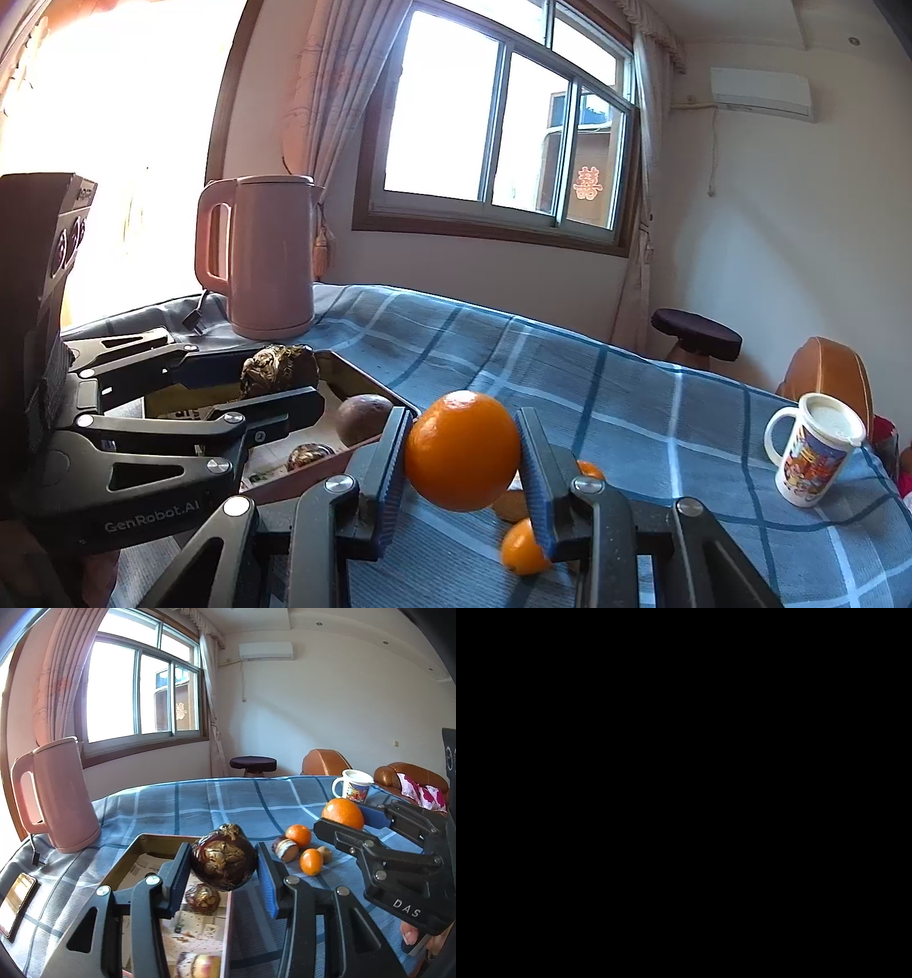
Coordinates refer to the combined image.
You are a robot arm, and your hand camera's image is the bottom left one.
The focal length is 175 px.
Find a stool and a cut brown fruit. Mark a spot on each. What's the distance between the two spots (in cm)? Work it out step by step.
Stool: pixel (253, 765), depth ≈ 201.6 cm
Cut brown fruit: pixel (286, 848), depth ≈ 23.6 cm
Offset in the image plane ≈ 58.3 cm
Depth offset = 201.6 - 23.6 = 178.0 cm
Total distance = √(offset in the image plane² + depth offset²) = √(58.3² + 178.0²) = 187.3 cm
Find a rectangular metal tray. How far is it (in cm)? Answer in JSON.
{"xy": [148, 840], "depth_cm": 25.1}
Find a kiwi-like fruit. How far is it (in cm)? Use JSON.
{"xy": [325, 854], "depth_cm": 22.6}
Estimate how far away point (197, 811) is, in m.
0.378
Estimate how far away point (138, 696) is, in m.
1.150
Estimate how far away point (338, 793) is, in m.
0.440
